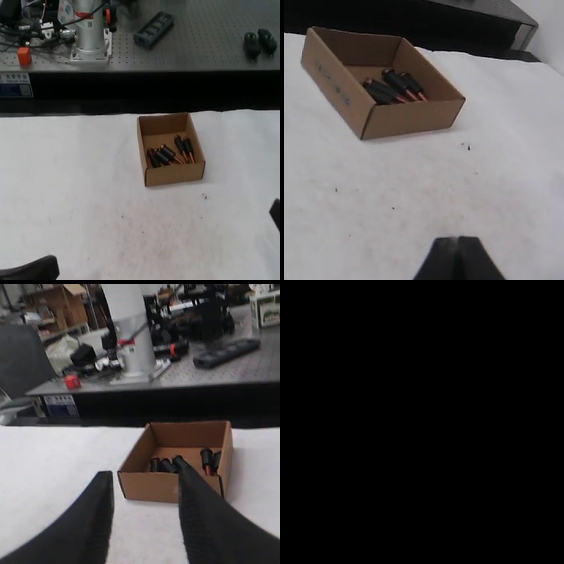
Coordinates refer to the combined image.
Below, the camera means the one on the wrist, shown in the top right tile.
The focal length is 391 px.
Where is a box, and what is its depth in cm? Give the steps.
Position in the image: (410, 118)
Endpoints: (322, 28), (425, 131)
Size in the image = sqrt((425 - 322)**2 + (131 - 28)**2) = 146 px
Physical size ~ 17.7 cm
Distance = focal length * physical size / size in the image = 391 * 17.7 / 146 = 47.4 cm
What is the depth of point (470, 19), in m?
0.824
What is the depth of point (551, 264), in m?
0.422
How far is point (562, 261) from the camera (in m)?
0.434
